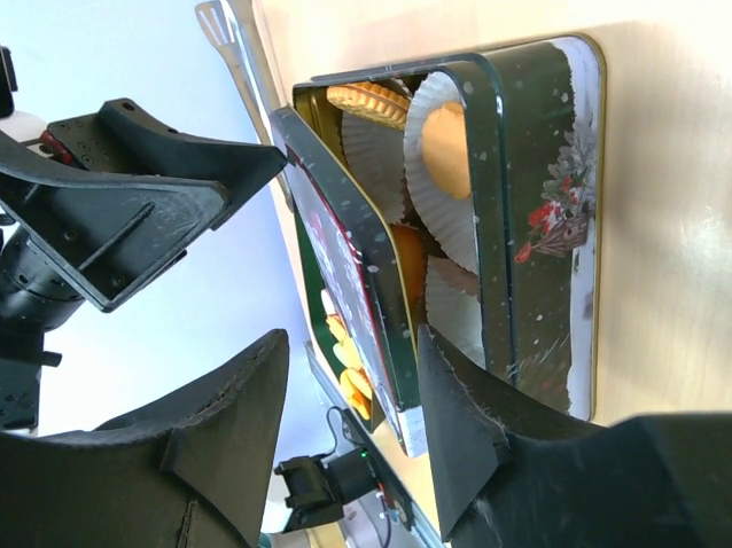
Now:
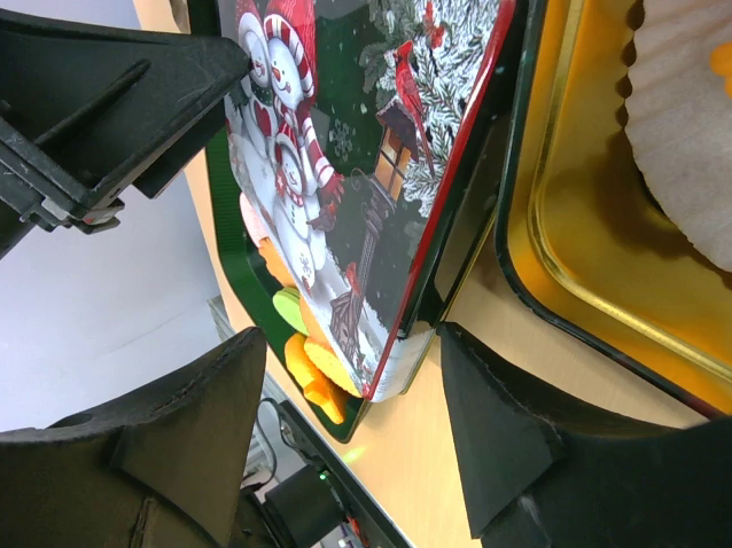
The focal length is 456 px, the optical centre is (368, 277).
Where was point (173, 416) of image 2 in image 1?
on the gripper
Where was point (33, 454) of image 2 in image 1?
on the gripper
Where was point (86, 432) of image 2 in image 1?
on the gripper
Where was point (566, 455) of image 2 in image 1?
on the gripper
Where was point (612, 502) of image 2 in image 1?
on the gripper
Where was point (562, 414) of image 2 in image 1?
on the gripper
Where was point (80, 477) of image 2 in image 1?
on the gripper
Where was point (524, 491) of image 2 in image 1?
on the gripper
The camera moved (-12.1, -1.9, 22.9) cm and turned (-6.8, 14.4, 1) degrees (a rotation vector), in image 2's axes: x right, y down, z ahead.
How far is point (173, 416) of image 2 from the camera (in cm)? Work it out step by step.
Match in image 1: it moves with the camera, so can't triangulate
Depth ≈ 8.1 cm
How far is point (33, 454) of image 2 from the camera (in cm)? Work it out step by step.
Match in image 1: it moves with the camera, so can't triangulate
Depth ≈ 4.8 cm
